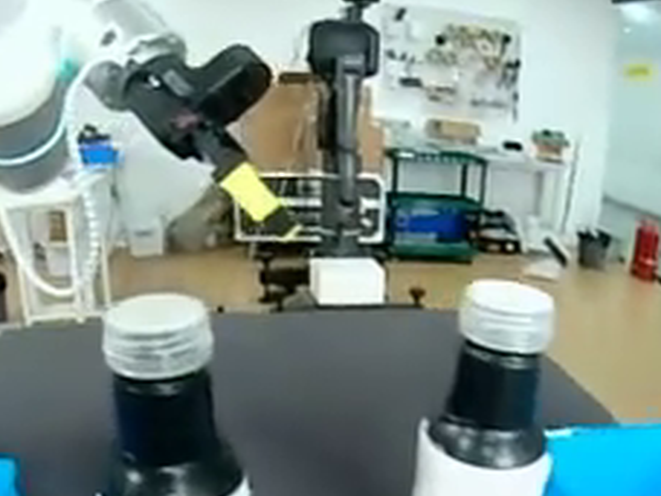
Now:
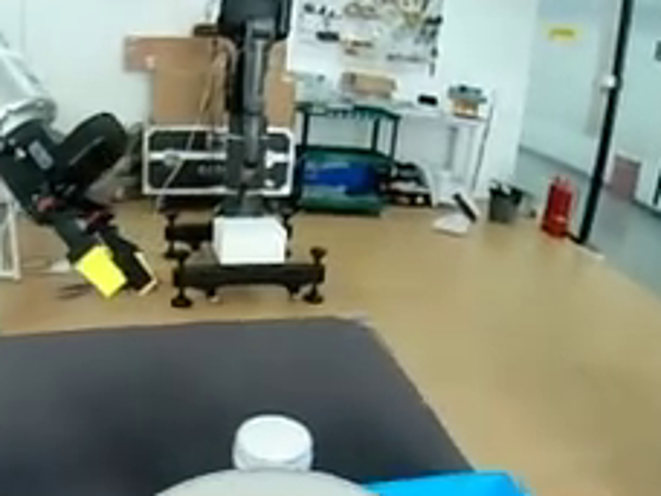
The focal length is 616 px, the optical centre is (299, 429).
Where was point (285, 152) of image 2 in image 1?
[376, 199]
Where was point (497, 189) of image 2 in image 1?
[585, 233]
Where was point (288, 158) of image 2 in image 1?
[379, 205]
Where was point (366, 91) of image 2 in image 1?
[452, 137]
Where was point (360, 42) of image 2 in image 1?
[443, 87]
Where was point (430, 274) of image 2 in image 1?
hidden
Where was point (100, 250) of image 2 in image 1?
[253, 171]
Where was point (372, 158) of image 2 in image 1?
[461, 204]
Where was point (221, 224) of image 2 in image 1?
[318, 265]
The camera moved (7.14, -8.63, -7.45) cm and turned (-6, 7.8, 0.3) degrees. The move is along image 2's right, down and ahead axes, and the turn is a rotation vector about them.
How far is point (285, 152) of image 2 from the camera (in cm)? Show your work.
In image 1: (376, 199)
Lens distortion: too large to triangulate
Depth: about 351.0 cm
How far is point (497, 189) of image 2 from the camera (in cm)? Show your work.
In image 1: (585, 233)
Lens distortion: too large to triangulate
Depth: about 415.7 cm
